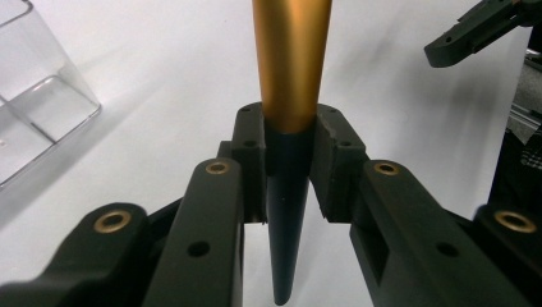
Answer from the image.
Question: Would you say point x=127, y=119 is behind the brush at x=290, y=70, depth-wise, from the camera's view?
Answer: Yep.

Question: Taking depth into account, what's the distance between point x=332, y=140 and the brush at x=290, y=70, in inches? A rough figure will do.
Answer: 1 in.

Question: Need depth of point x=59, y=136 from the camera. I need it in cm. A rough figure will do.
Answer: 20 cm.

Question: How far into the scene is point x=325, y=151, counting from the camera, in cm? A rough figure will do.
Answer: 9 cm.

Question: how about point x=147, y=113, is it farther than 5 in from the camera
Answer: Yep.

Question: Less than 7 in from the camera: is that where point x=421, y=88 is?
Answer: Nope.

